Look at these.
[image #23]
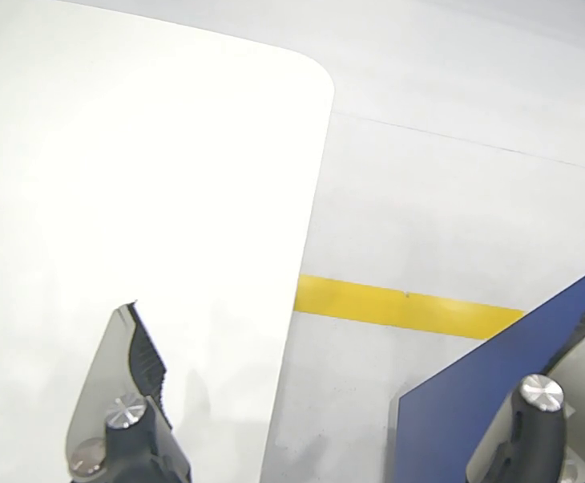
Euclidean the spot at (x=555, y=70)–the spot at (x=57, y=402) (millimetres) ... 1915
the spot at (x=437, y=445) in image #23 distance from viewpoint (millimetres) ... 476
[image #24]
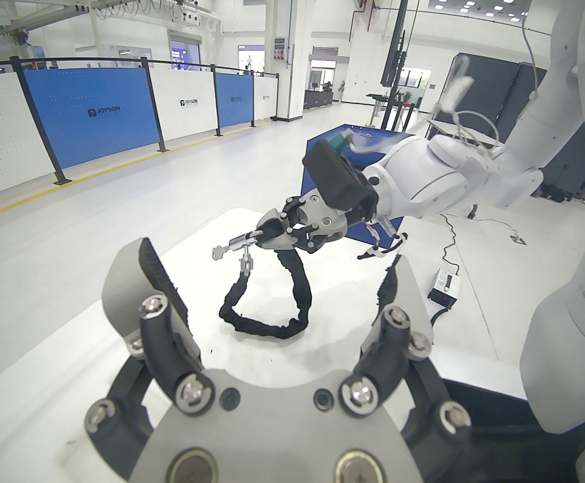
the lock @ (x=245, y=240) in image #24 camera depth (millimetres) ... 279
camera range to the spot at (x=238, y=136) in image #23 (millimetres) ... 310
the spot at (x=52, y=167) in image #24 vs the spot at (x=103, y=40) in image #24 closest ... spot at (x=52, y=167) in image #24
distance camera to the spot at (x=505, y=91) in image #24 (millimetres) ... 2326
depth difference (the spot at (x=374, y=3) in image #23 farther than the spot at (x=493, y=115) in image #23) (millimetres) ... 307
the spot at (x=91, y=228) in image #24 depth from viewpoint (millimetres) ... 1561
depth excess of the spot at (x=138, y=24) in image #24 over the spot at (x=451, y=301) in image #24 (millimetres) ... 2375
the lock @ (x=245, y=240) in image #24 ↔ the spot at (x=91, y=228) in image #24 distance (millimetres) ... 1868
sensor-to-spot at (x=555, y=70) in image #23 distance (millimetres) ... 1468
